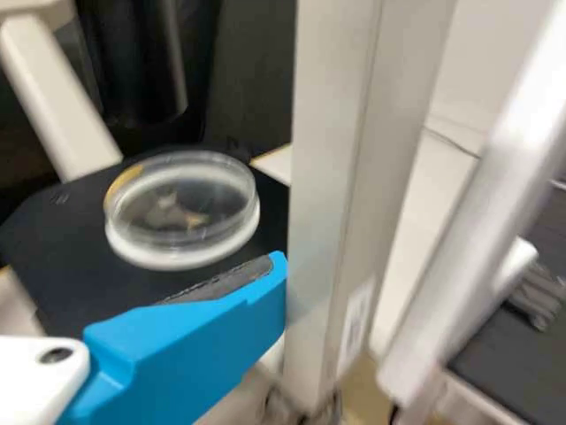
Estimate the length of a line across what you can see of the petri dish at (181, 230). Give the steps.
True size ≈ 9.0 cm
Opposite edges: (106, 216), (258, 204)
Size in pixels = √((258 - 106)² + (216 - 204)²) = 152 px
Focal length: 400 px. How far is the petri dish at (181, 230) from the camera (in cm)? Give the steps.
Depth = focal length · true size / size in pixels = 400 · 9.0 / 152 = 23.7 cm
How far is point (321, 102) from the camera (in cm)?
10.0
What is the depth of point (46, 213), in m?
0.246
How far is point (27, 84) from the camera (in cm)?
28.4
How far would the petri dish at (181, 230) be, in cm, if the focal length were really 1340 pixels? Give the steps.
Depth = focal length · true size / size in pixels = 1340 · 9.0 / 152 = 79.3 cm
